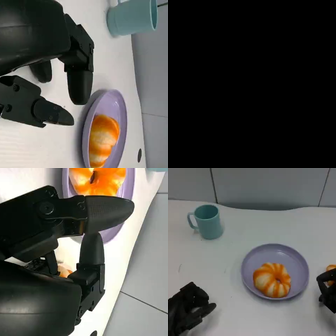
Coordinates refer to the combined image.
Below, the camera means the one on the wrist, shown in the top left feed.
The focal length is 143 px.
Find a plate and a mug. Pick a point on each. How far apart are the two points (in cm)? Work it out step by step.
Plate: at (106, 105), depth ≈ 32.3 cm
Mug: at (132, 16), depth ≈ 27.5 cm
Gap across the image ≈ 18.4 cm
Depth gap = 32.3 - 27.5 = 4.8 cm
Straight-line distance = √(gap across the image² + depth gap²) = √(18.4² + 4.8²) = 19.0 cm
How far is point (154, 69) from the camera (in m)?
0.473
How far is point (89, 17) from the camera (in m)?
0.272
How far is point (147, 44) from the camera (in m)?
0.456
